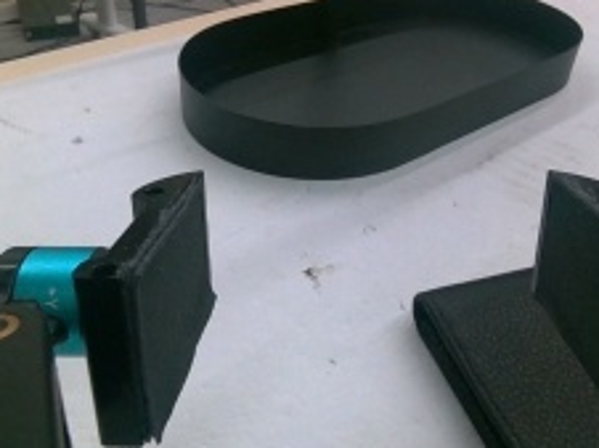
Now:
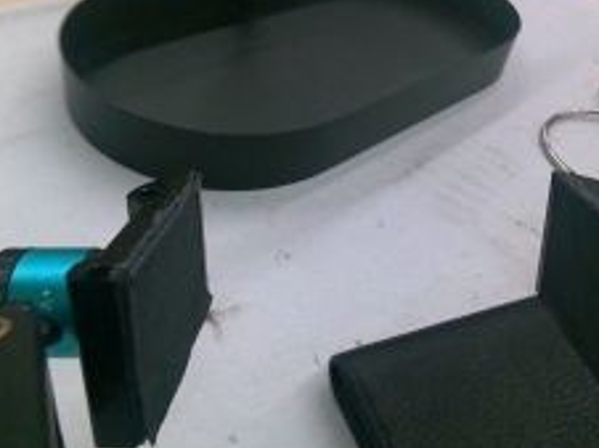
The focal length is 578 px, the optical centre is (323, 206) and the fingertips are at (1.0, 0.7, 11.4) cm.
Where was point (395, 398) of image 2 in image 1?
[472, 323]
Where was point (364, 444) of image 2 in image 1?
[445, 363]
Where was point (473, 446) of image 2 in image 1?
[542, 360]
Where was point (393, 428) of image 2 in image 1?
[470, 345]
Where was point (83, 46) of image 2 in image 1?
[196, 72]
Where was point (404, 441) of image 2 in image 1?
[480, 355]
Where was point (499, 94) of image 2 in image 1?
[567, 98]
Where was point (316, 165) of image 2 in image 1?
[397, 158]
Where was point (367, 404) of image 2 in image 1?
[446, 328]
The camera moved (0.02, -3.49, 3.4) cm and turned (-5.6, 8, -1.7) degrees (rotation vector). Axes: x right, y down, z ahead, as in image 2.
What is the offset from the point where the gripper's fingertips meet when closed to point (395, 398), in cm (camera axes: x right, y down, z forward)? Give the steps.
Match in image 1: (472, 323)
Lens distortion: small
Without the rotation = (472, 323) rotated by (5.6, -8, 1.7) degrees = (384, 266)
Parallax in y = 266 − 398 = -132 px
Pixels from centre = 266 − 206 = 60 px
Depth = (focal length × move down − pixels from centre × move ahead) / parallax = (578 × (-3.49) − 60 × 3.4) / (-132) = (-2017.22 − 204) / (-132) = -2221.22 / (-132) = 16.8 cm
Right of the camera = (x − centre x) × depth / focal length = (395 − 323) × 16.8 / 578 = 2.1 cm
Down from the camera = (y − centre y) × depth / focal length = (398 − 206) × 16.8 / 578 = 5.6 cm
Offset = (right, down, depth) − fingertips = (2.1, 5.6, 16.8) − (1.0, 0.7, 11.4) = (1.1, 4.9, 5.4) cm
Between the fingers? no
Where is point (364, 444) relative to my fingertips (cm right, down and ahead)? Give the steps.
Match in image 1: (445, 363)
Lens distortion: small
Without the rotation = (445, 363) rotated by (5.6, -8, 1.7) degrees = (357, 304)
Parallax in y = 304 − 444 = -140 px
Pixels from centre = 304 − 206 = 98 px
Depth = (focal length × move down − pixels from centre × move ahead) / parallax = (578 × (-3.49) − 98 × 3.4) / (-140) = (-2017.22 − 333.2) / (-140) = -2350.42 / (-140) = 16.8 cm
Right of the camera = (x − centre x) × depth / focal length = (364 − 323) × 16.8 / 578 = 1.2 cm
Down from the camera = (y − centre y) × depth / focal length = (444 − 206) × 16.8 / 578 = 6.9 cm
Offset = (right, down, depth) − fingertips = (1.2, 6.9, 16.8) − (1.0, 0.7, 11.4) = (0.2, 6.2, 5.4) cm
Between the fingers? no
